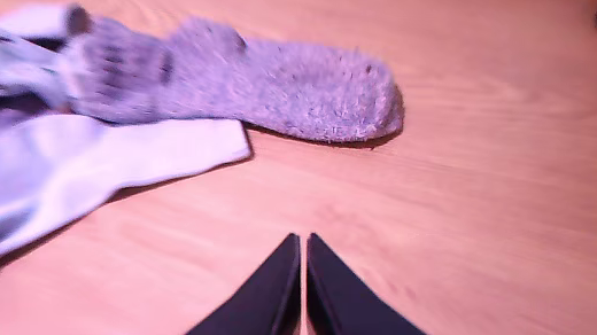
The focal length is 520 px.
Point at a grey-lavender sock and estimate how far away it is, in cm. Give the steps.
Pixel: (316, 92)
Edges: (71, 62), (397, 92)
Size in pixels = sqrt((397 - 71)^2 + (92 - 62)^2) = 327 px
Physical size: about 22.4 cm
Distance from the camera = focal length * physical size / size in pixels = 520 * 22.4 / 327 = 35.6 cm
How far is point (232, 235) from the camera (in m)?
0.309
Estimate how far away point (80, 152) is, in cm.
34.9
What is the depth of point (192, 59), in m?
0.383
